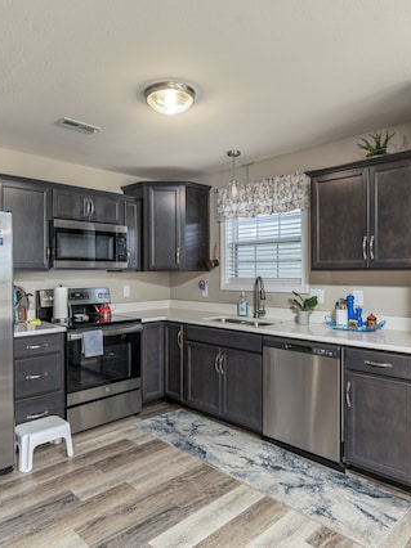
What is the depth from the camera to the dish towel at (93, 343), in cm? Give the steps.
Opposite edges: (92, 330), (92, 357)
True size across the line of sight ≈ 22.3 cm
Size in the image = 357 − 330 = 27 px
Focal length ≈ 410 px
Distance = focal length × true size / size in the image = 410 × 22.3 / 27 = 338.6 cm
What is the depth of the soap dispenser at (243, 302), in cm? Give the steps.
Opposite edges: (243, 292), (243, 316)
True size across the line of sight ≈ 24.6 cm
Size in the image = 316 − 292 = 24 px
Distance = focal length × true size / size in the image = 410 × 24.6 / 24 = 420.2 cm
